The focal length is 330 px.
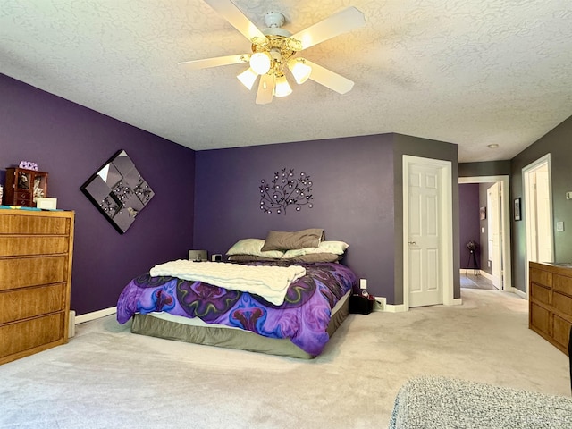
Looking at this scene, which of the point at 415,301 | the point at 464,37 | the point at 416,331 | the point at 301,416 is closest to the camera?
the point at 301,416

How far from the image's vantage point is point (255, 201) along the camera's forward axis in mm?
5051

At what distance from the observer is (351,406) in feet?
6.10

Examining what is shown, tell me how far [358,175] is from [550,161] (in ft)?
7.66

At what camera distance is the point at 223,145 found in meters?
5.09

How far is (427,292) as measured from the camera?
448cm

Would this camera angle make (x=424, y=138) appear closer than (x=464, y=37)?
No

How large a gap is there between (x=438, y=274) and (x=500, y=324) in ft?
3.68

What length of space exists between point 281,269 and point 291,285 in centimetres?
30

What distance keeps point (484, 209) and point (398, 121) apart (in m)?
5.03

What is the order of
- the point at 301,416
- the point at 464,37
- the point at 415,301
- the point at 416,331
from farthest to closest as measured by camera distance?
the point at 415,301 > the point at 416,331 > the point at 464,37 > the point at 301,416

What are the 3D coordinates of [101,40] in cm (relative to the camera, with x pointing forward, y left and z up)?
(227, 127, 120)

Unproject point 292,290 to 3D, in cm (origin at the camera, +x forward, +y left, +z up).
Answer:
(259, -5, -60)

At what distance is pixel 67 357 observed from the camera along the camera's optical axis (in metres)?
2.51

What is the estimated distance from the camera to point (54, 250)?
275 cm

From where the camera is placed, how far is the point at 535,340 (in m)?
3.03

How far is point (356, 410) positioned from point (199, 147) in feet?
14.5

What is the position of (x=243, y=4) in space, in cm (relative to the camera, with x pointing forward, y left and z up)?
(193, 25, 123)

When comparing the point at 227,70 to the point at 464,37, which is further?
the point at 227,70

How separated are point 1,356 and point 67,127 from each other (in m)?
2.20

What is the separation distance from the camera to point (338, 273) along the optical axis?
361cm

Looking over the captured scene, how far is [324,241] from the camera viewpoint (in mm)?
4418
